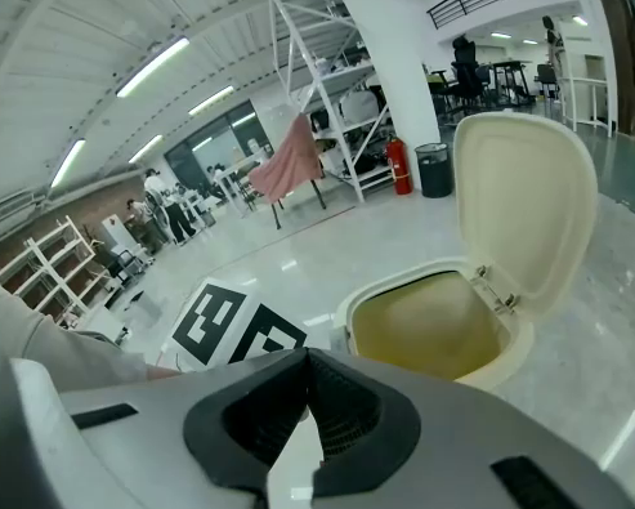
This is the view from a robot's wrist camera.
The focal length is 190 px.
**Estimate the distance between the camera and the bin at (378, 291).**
I'd estimate 0.34 m.

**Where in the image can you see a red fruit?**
I can't tell, because I don't see any red fruit.

